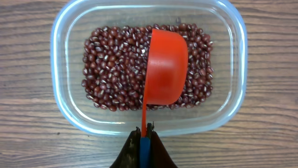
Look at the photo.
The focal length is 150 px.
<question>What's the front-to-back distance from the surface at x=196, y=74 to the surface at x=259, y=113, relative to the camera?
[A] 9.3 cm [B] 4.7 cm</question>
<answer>[B] 4.7 cm</answer>
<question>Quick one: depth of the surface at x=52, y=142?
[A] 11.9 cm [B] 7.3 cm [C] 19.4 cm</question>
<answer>[C] 19.4 cm</answer>
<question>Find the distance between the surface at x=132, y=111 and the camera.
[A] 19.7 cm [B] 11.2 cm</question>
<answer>[A] 19.7 cm</answer>
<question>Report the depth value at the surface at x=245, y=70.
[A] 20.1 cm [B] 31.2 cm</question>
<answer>[A] 20.1 cm</answer>
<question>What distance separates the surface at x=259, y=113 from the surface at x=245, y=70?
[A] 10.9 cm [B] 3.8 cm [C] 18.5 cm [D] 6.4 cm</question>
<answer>[D] 6.4 cm</answer>
